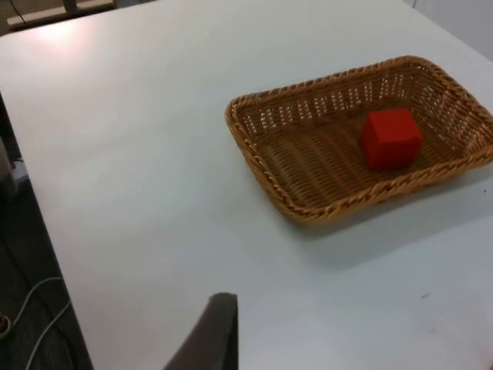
The cube at (x=391, y=137) is at a depth of 51.6 cm.
Side to side, the width of the cube at (x=391, y=137) is about 7.6 cm.
In this image, the depth of the basket at (x=254, y=158) is roughly 49.6 cm.
